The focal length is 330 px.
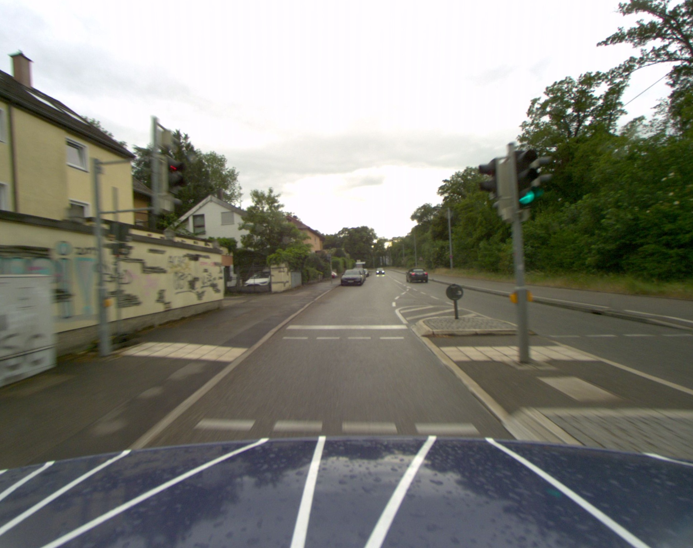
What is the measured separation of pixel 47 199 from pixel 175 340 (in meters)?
10.6

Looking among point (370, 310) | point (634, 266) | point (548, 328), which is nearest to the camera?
point (548, 328)

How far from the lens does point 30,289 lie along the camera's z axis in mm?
4253

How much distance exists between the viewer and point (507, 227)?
5.09 meters

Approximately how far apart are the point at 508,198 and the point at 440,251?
53.2 m

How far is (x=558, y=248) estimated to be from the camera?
21553 mm

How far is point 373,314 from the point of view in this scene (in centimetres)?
1200

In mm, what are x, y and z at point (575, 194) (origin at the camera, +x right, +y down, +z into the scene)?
(18844, -6564, 28622)

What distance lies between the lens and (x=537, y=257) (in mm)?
23019

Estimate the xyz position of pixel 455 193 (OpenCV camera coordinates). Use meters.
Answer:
(17.54, -13.21, 55.17)

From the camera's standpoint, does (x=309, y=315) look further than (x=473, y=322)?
Yes

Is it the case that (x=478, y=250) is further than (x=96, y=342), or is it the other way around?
(x=478, y=250)

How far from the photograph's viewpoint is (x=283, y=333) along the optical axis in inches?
332

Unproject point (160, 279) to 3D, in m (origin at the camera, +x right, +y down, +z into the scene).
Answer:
(-4.83, 0.16, 8.05)

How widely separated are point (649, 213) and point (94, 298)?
66.1 feet

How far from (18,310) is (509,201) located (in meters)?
7.24

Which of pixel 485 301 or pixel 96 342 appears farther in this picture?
pixel 485 301

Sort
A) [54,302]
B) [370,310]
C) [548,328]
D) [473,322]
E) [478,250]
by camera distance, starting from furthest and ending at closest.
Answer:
[478,250] → [370,310] → [473,322] → [548,328] → [54,302]

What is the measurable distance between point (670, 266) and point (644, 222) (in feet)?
11.9

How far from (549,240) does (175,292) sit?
75.9 ft

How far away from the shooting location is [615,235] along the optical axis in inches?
620

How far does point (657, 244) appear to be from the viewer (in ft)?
48.0

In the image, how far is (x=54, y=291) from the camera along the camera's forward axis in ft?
16.5
